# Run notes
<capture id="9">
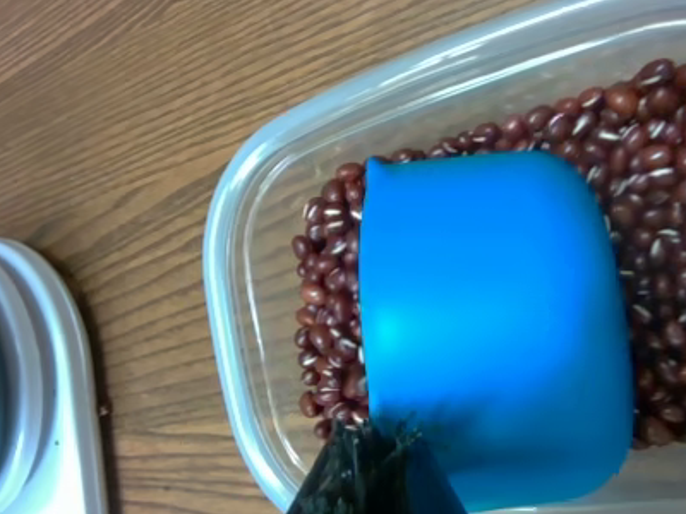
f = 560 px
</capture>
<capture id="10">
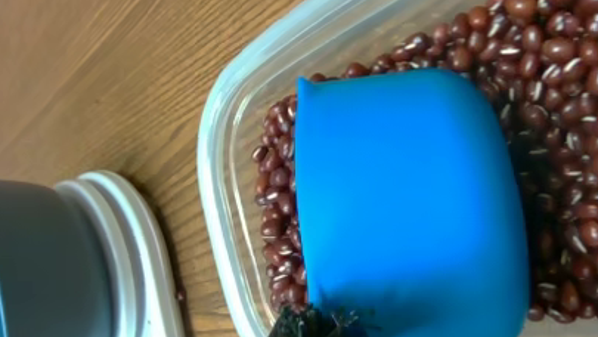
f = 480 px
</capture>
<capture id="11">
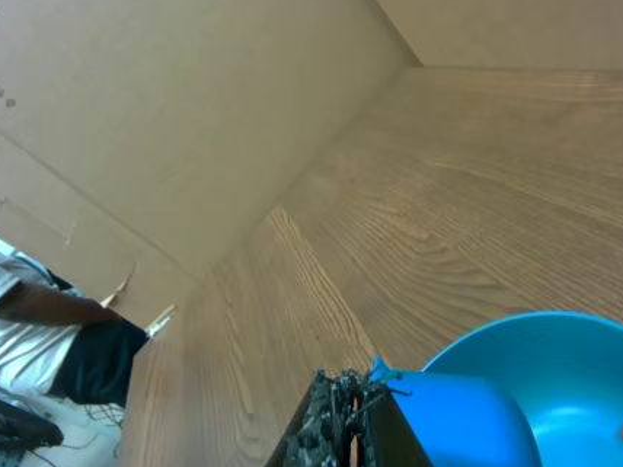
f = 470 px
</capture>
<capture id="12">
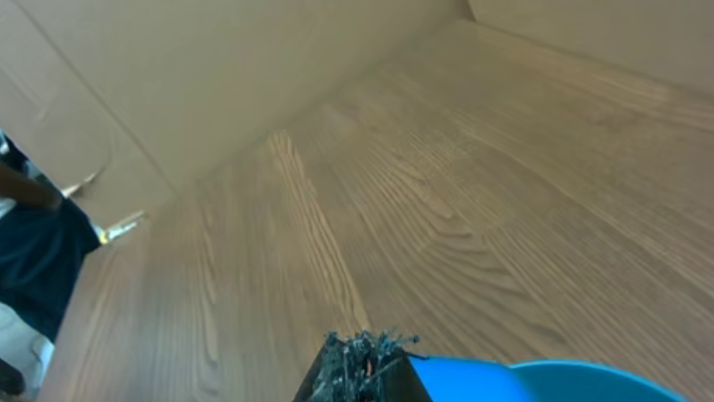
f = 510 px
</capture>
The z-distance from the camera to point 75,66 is 830 mm.
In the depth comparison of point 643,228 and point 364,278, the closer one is point 643,228.
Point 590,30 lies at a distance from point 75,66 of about 778 mm.
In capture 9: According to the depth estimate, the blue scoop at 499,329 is 102 mm from the camera.
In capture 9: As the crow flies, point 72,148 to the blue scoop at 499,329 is 283 mm.
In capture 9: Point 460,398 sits 101 mm from the camera.
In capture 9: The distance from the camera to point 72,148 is 313 mm.
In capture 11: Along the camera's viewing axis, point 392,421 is 72 mm out.
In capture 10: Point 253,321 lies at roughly 163 mm from the camera.
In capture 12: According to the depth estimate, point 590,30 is 571 mm from the camera.
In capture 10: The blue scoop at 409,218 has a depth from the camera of 103 mm.
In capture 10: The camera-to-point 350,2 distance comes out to 126 mm.
